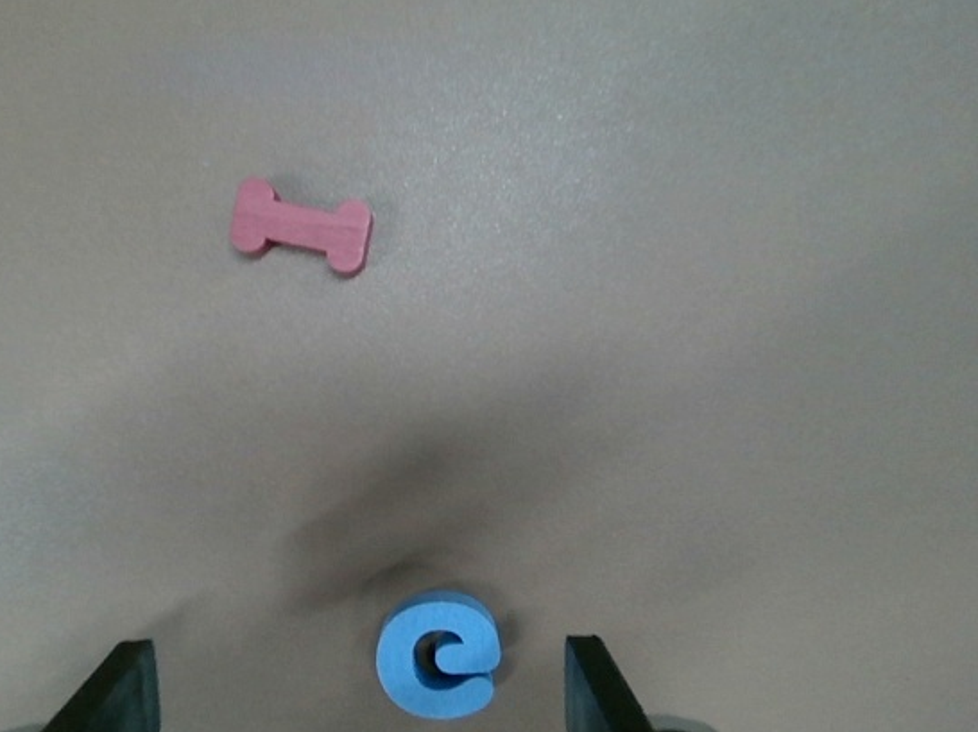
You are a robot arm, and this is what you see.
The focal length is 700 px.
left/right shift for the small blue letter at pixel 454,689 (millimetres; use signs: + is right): 22
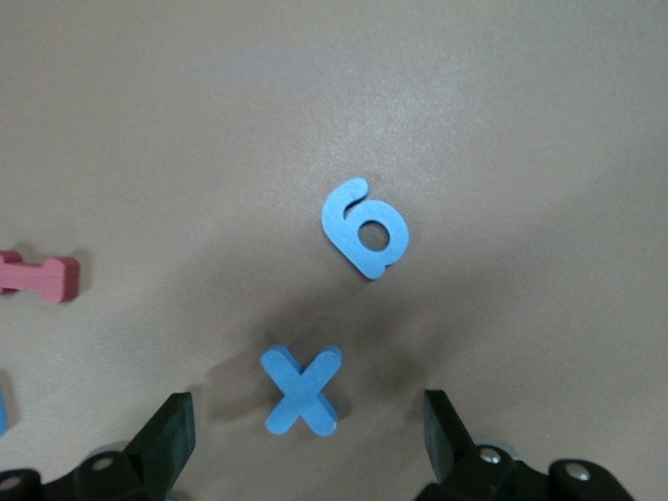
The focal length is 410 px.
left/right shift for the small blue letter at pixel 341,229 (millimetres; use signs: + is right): 13
